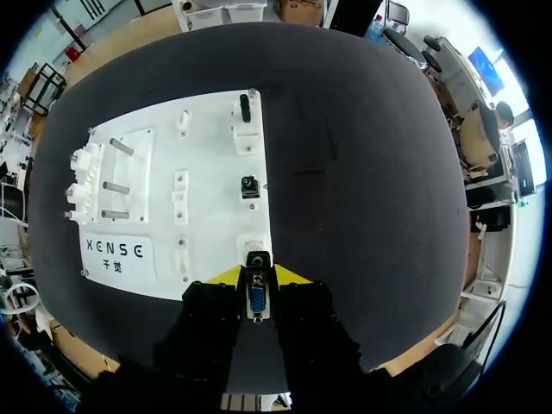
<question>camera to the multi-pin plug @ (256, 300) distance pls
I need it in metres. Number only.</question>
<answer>0.096</answer>
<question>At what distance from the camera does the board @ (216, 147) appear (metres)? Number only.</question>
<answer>0.192</answer>
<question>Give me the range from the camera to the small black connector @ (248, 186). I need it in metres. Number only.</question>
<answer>0.164</answer>
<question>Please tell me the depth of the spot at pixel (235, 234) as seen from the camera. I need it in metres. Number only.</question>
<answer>0.183</answer>
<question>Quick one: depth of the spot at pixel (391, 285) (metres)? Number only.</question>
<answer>0.191</answer>
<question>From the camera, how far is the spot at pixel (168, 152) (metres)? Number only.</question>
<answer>0.189</answer>
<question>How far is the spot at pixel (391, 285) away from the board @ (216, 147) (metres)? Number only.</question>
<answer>0.291</answer>
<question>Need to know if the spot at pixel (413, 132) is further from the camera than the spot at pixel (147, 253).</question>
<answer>Yes</answer>
